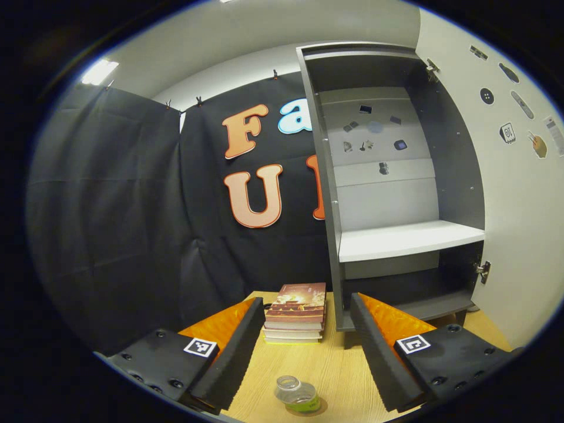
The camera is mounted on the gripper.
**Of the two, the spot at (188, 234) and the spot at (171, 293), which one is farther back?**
The spot at (188, 234)

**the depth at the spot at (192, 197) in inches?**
38.5 inches

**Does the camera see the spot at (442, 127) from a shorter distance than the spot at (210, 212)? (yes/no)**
Yes

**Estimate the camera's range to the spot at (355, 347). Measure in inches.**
14.4 inches

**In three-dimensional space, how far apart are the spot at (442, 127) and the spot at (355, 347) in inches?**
31.1 inches

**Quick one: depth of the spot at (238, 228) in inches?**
37.4 inches

